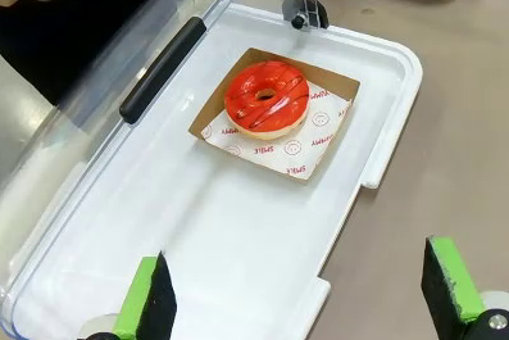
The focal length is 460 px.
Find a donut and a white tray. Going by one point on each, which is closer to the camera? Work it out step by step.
Donut: at (267, 96), depth ≈ 49.5 cm
White tray: at (244, 234), depth ≈ 44.0 cm
Depths: 44.0 < 49.5
Closer: white tray
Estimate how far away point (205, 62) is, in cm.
56.8
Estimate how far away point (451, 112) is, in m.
0.491
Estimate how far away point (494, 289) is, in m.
0.378
